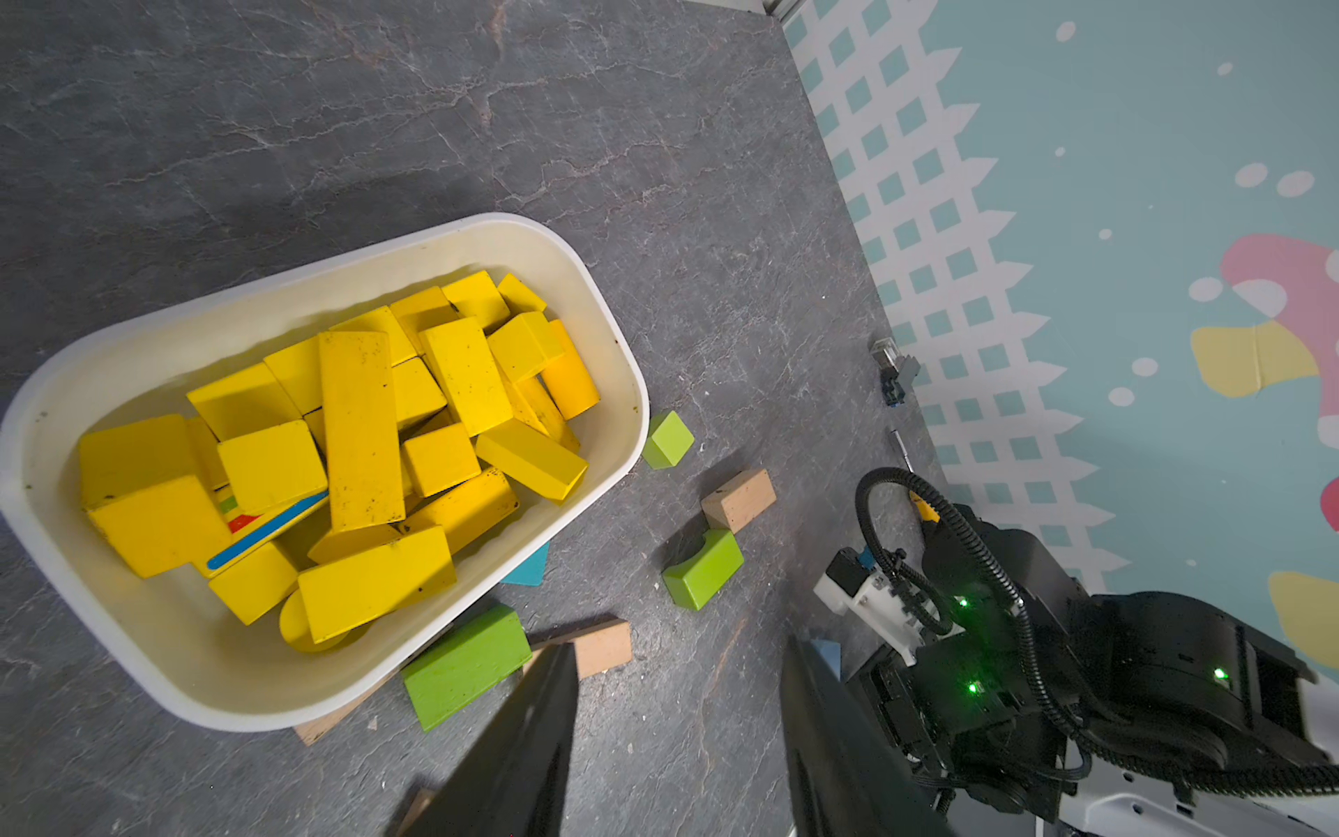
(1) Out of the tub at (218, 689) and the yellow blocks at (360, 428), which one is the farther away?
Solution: The yellow blocks.
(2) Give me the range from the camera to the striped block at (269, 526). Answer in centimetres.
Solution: Roughly 21.5 cm.
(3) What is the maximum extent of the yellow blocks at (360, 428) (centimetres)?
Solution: Probably 9.1 cm.
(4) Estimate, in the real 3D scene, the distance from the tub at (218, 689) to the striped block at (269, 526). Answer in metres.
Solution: 0.062 m
